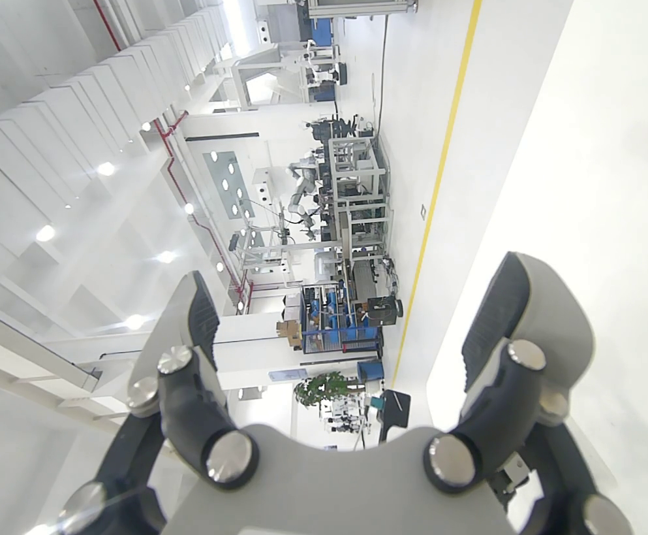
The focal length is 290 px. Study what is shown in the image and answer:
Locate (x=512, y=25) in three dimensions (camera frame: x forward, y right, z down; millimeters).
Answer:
(1217, 867, -1108)

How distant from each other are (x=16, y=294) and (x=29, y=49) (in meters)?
3.007

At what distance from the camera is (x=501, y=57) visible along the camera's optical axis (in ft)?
4.338

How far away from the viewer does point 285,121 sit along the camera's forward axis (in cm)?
599.3

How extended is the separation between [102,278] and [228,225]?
2728mm

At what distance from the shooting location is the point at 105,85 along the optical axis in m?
3.745

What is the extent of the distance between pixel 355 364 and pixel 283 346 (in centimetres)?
146.8

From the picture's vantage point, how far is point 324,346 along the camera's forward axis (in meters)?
5.594

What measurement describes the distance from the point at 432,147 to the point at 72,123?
3.998m

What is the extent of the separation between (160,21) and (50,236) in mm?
4166

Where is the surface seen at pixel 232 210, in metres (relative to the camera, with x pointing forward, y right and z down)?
(6.753, -2.059, -1.320)

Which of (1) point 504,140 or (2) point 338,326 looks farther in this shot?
(2) point 338,326

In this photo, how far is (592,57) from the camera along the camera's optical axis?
219mm

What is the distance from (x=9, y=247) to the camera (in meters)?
3.295

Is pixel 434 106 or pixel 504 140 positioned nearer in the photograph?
pixel 504 140

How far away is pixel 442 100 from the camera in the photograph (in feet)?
6.561

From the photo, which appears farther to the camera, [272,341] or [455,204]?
[272,341]

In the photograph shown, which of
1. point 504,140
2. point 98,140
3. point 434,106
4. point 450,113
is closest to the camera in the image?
point 504,140

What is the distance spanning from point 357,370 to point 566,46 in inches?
236.94

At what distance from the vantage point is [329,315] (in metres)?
5.395

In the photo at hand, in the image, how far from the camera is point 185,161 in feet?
19.931

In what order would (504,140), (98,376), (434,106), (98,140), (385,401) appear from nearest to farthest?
(385,401) < (504,140) < (434,106) < (98,140) < (98,376)

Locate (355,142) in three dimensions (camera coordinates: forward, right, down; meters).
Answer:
(3.969, 0.455, -1.768)
